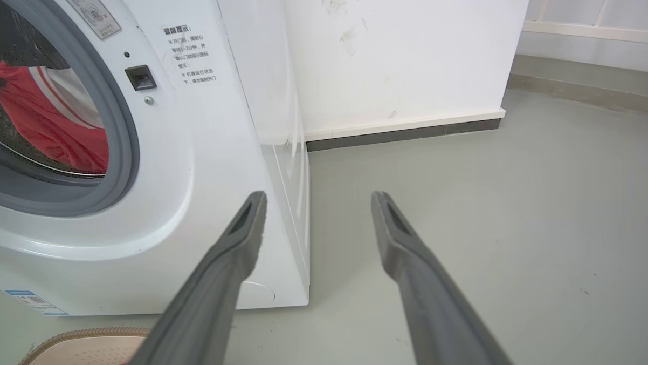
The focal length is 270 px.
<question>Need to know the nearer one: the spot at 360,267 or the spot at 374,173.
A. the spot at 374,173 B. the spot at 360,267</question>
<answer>B</answer>
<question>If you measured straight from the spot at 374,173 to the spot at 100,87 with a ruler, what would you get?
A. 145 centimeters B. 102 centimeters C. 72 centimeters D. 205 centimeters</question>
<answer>C</answer>
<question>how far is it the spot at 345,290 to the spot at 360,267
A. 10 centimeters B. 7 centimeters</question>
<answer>B</answer>
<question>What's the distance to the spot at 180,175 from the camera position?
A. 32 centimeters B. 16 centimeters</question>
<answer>A</answer>
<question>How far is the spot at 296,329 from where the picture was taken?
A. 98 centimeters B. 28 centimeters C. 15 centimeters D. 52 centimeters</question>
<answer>D</answer>
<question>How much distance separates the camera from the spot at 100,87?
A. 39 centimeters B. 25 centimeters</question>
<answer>B</answer>
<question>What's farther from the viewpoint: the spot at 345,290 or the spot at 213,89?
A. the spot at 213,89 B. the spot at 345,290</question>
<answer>B</answer>
